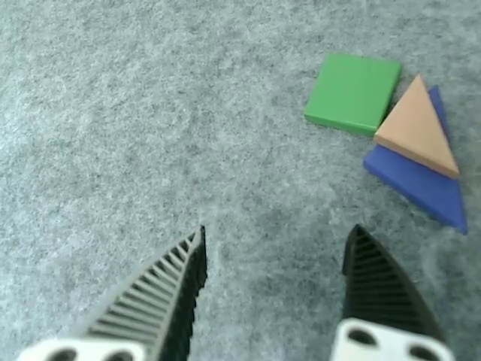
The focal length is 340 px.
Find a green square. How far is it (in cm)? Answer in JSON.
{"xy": [351, 94], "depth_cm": 16.3}
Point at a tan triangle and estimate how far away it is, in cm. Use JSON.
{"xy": [411, 131], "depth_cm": 14.2}
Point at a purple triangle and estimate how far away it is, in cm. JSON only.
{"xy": [434, 192], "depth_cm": 13.9}
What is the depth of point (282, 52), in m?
0.193
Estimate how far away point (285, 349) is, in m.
0.141
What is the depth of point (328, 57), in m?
0.172
